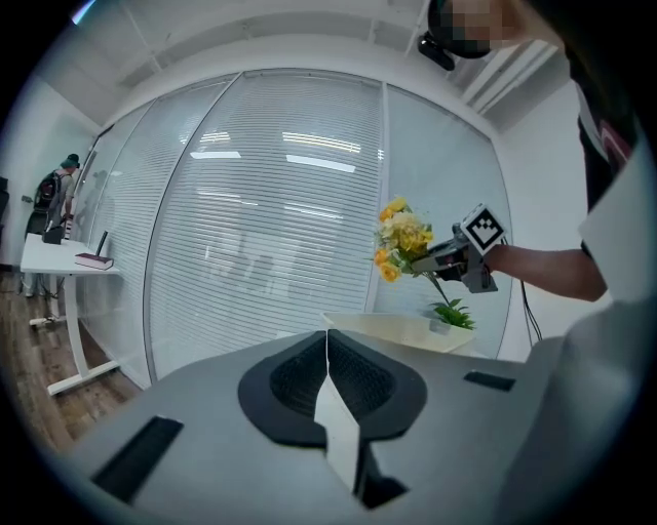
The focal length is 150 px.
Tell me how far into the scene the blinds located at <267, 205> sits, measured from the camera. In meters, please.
0.586
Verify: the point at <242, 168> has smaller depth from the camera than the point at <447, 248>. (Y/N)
N
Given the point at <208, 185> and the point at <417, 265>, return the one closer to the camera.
point at <417, 265>
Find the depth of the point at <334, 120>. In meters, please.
0.641
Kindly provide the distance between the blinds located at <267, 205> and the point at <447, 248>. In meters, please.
0.611
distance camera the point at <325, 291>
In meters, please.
0.579
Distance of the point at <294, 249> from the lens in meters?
0.581
